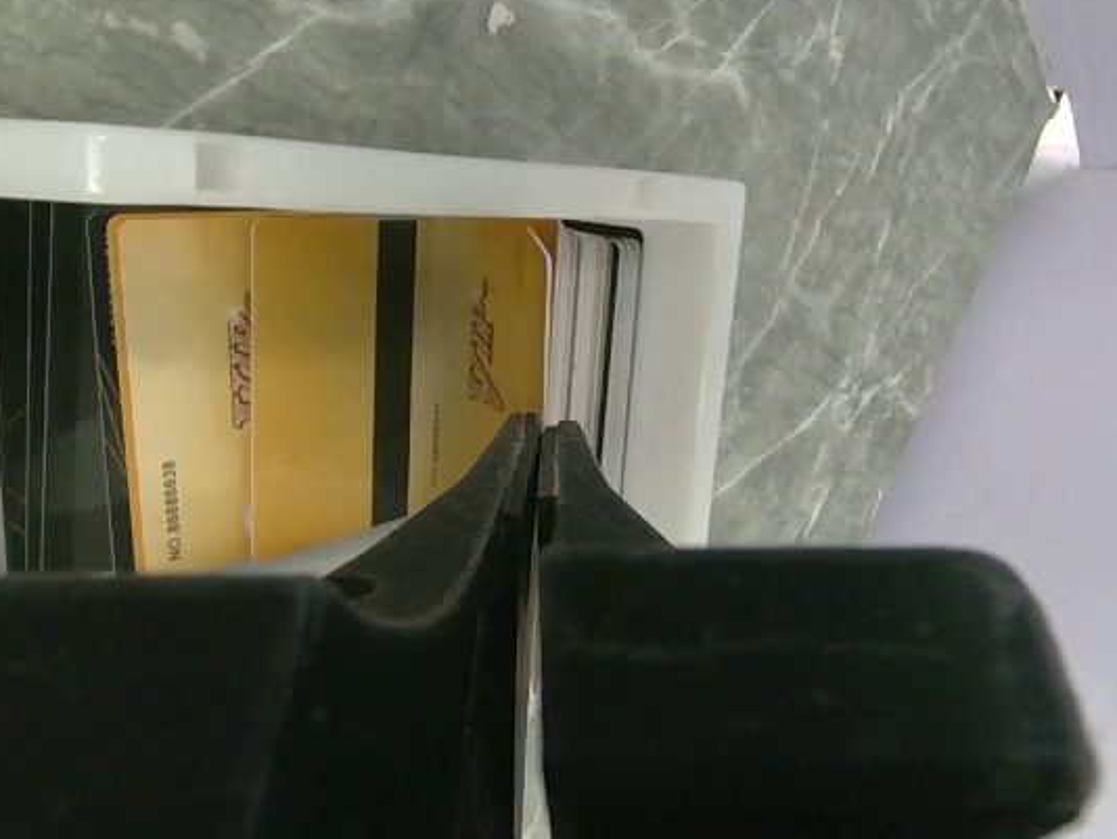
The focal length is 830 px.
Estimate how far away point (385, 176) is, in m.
0.150
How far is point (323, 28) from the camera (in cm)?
20.3
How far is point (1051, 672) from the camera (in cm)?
3.2
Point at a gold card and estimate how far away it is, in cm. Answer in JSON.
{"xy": [176, 264], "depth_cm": 18.2}
